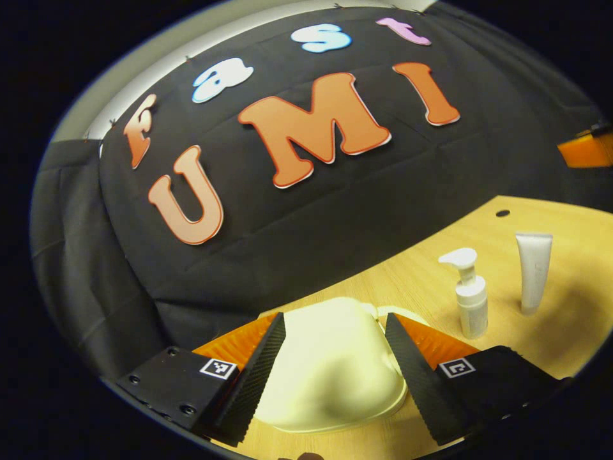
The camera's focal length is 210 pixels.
1. Check if the surface at (324, 142) is closer to camera than the surface at (484, 326).
A: Yes
B: No
B
2. The white pump bottle located at (472, 306) — depth?
A: 16.0 inches
B: 8.1 inches
B
3. Depth reading at the surface at (390, 143)?
A: 34.0 inches
B: 22.4 inches
C: 14.7 inches
D: 51.7 inches
B
4. Estimate the camera's range to the surface at (219, 356).
A: 3.3 inches
B: 5.6 inches
C: 2.0 inches
D: 9.3 inches
A
5. How far is the surface at (160, 207) from where the picture was taken?
A: 26.3 inches
B: 53.1 inches
A
6. depth of the surface at (352, 218)
A: 14.5 inches
B: 8.2 inches
C: 25.5 inches
C
7. Estimate the camera's range to the surface at (235, 259).
A: 75.6 inches
B: 45.7 inches
C: 27.7 inches
C
